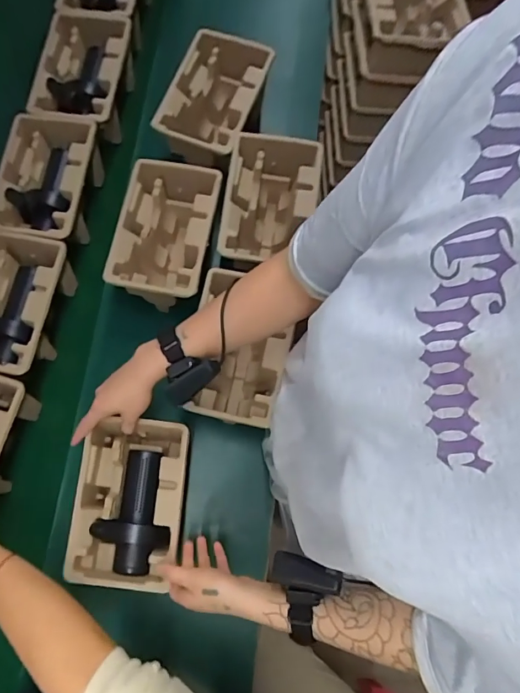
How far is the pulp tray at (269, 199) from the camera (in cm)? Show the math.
Endpoints: (273, 136), (251, 265)
Actual span ≈ 22.6 cm
Span in the image = sqrt((273 - 251)^2 + (265 - 136)^2) = 131 px
Focal length ≈ 420 px
Depth = focal length * actual span / span in the image = 420 * 22.6 / 131 = 72.5 cm
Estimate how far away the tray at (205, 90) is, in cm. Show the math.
Endpoints: (249, 40), (186, 161)
Actual span ≈ 24.8 cm
Span in the image = sqrt((249 - 186)^2 + (161 - 40)^2) = 136 px
Depth = focal length * actual span / span in the image = 420 * 24.8 / 136 = 76.6 cm
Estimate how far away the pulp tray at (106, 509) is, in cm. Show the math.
Endpoints: (142, 419), (116, 588)
Actual span ≈ 24.9 cm
Span in the image = sqrt((142 - 116)^2 + (588 - 419)^2) = 171 px
Depth = focal length * actual span / span in the image = 420 * 24.9 / 171 = 61.2 cm
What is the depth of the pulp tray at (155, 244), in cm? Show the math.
Endpoints: (193, 165), (159, 310)
Actual span ≈ 25.8 cm
Span in the image = sqrt((193 - 159)^2 + (310 - 165)^2) = 149 px
Depth = focal length * actual span / span in the image = 420 * 25.8 / 149 = 72.7 cm
